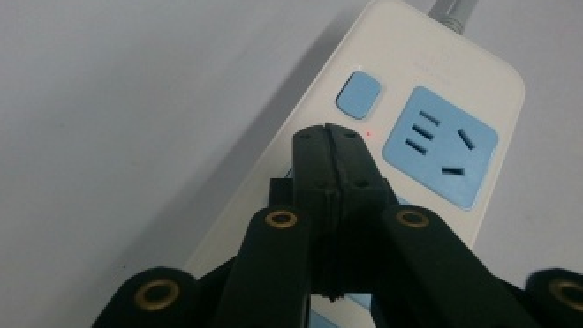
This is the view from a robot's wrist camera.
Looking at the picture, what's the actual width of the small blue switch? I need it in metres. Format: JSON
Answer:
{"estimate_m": 0.011}
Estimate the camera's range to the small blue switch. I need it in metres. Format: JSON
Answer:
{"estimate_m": 0.133}
